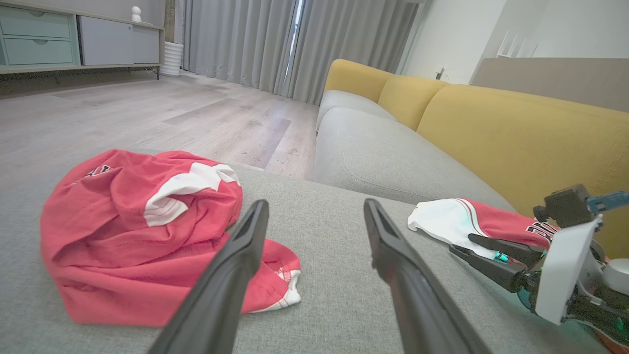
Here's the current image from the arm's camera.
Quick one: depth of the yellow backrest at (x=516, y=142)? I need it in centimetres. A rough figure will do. Around 81 cm
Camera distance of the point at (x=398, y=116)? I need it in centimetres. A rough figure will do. Around 190 cm
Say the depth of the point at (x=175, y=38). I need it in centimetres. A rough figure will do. Around 295 cm
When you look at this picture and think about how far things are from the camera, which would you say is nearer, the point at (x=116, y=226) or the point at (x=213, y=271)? The point at (x=213, y=271)
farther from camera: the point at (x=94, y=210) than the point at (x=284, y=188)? No
